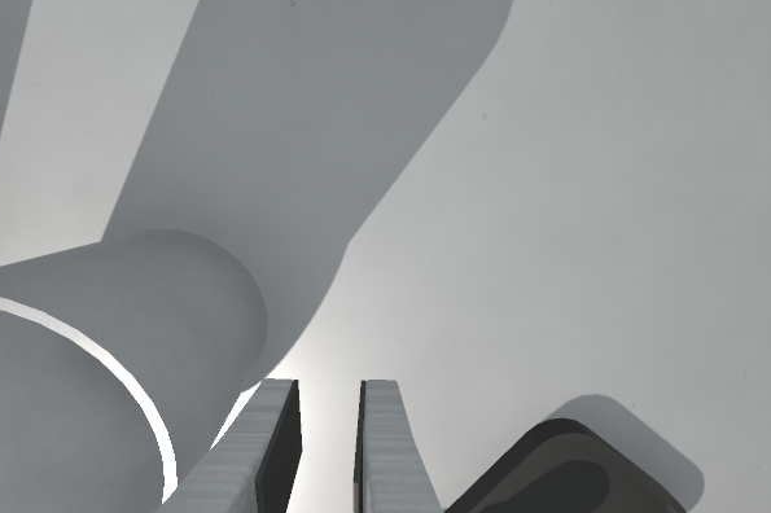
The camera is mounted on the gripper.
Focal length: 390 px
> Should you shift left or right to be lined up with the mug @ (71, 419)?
Left
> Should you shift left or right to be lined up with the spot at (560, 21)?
Right
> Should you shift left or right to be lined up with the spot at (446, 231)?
Right
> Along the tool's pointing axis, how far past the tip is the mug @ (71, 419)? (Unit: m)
Approx. 0.062 m
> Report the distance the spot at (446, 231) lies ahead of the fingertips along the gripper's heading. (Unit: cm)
Approx. 10.8 cm
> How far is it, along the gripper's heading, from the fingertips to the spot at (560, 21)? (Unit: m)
Approx. 0.112 m
